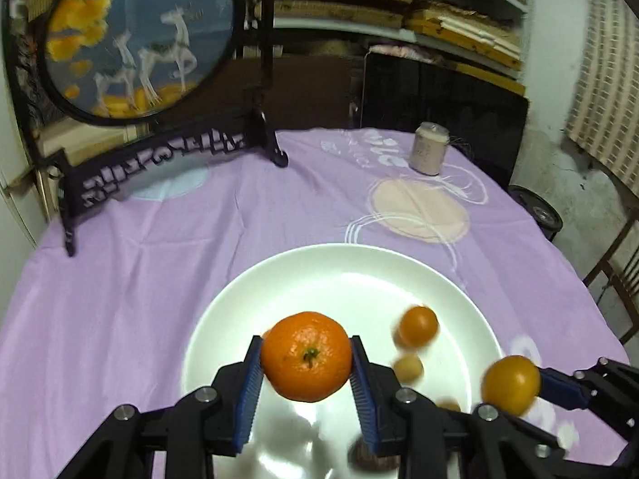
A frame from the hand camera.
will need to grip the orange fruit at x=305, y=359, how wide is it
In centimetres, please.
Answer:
~3.7 cm
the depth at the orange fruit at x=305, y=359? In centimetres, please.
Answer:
~10.0 cm
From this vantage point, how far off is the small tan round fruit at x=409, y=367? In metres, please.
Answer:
~0.194 m
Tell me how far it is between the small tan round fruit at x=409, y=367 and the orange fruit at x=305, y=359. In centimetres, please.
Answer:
~13.1 cm
